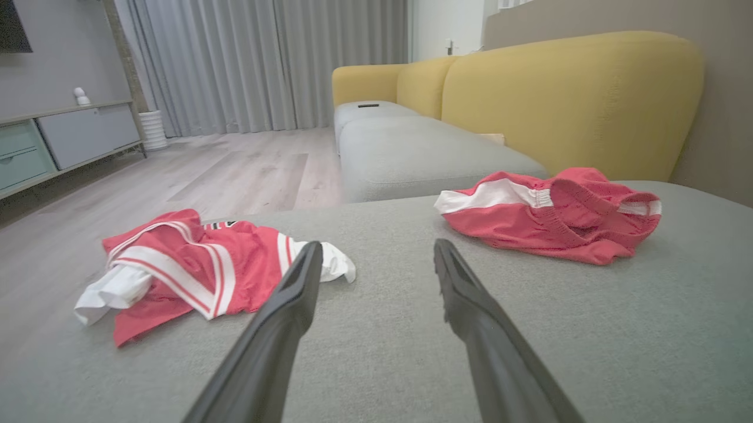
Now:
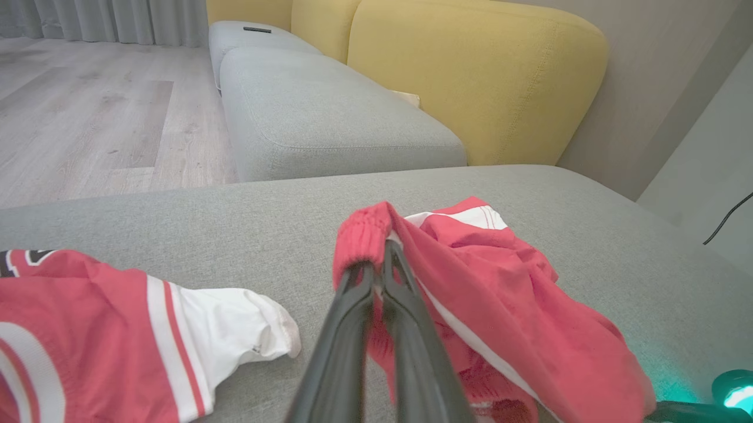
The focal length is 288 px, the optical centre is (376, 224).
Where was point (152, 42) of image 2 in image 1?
[295, 127]
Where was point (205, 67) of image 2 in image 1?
[331, 141]
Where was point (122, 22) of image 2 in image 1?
[276, 116]
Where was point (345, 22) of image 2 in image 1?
[438, 85]
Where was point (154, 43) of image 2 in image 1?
[296, 128]
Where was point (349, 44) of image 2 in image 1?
[442, 102]
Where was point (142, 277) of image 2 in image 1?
[276, 231]
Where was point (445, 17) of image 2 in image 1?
[521, 62]
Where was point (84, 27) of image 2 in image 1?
[251, 122]
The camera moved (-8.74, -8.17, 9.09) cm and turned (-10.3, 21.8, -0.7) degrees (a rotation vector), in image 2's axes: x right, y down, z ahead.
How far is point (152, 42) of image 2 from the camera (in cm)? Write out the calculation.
In image 1: (295, 127)
Lens distortion: too large to triangulate
Depth by eye ≈ 269.5 cm
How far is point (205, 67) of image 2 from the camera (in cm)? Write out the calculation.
In image 1: (331, 141)
Lens distortion: small
Corrected for the turn = (331, 141) rotated by (10.3, -21.8, 0.7) degrees = (197, 61)
Disparity in x = 197 - 205 = -8 px, too small to triangulate
Depth by eye ≈ 228.0 cm
